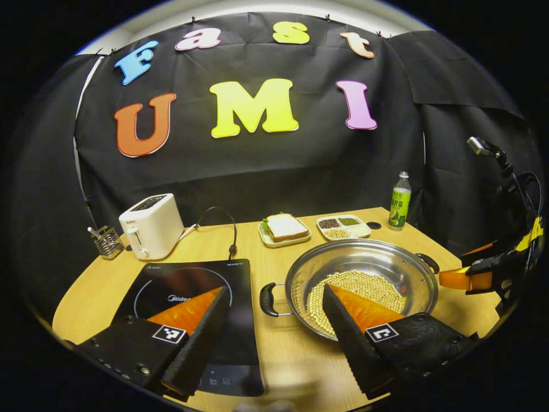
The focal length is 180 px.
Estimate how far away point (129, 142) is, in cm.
50.8
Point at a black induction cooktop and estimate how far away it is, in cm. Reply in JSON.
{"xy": [238, 320], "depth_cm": 21.4}
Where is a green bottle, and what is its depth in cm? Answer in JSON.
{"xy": [401, 202], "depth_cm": 42.0}
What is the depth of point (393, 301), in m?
0.227
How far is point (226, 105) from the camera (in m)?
0.578
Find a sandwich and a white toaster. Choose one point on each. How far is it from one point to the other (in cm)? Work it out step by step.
Sandwich: at (285, 229), depth ~ 51.5 cm
White toaster: at (150, 225), depth ~ 38.1 cm
Gap across the image ~ 34.1 cm
Depth gap = 51.5 - 38.1 = 13.4 cm
Straight-line distance = sqrt(gap across the image**2 + depth gap**2) = sqrt(34.1**2 + 13.4**2) = 36.6 cm
